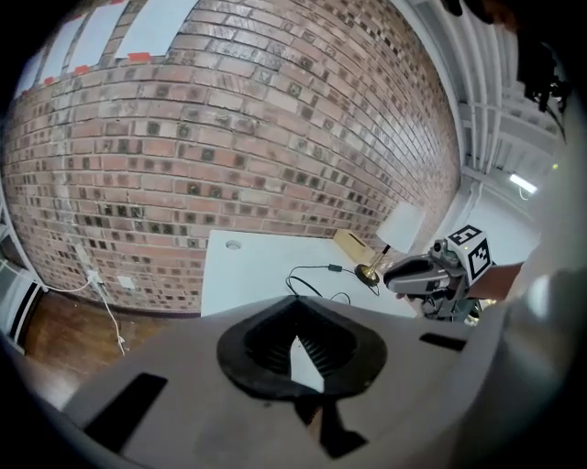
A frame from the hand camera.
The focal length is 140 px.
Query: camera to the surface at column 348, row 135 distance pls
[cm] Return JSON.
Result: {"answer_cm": 52.1}
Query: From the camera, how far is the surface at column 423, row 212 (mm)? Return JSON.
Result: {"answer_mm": 419}
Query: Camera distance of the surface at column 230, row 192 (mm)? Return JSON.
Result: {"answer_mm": 478}
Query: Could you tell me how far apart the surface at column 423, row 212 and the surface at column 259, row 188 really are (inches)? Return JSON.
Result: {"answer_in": 25.5}
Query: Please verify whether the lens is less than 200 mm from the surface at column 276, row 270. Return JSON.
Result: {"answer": false}
